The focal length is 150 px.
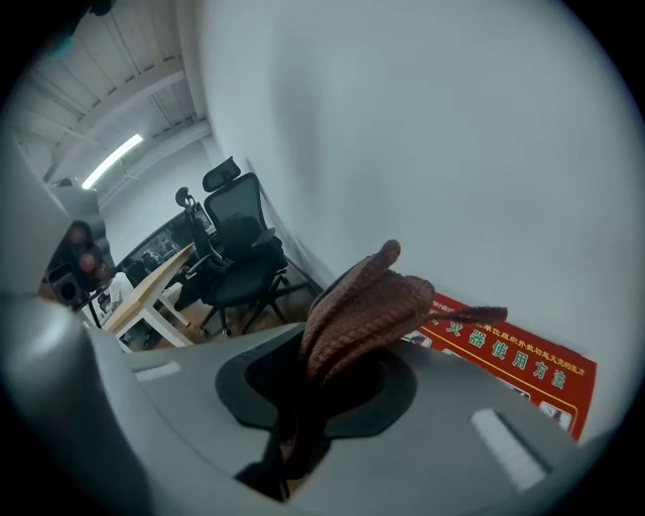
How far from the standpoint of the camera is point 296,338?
8.1cm

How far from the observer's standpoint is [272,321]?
3.384 ft

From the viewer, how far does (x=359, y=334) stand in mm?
66

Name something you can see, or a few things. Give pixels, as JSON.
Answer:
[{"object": "brown knitted cloth", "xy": [362, 301]}]

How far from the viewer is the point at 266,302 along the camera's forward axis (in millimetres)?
1042

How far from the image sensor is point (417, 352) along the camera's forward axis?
0.198 feet

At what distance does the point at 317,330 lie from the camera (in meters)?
0.076

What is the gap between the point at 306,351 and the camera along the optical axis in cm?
7.7

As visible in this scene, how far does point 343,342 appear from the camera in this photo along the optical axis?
0.217 ft
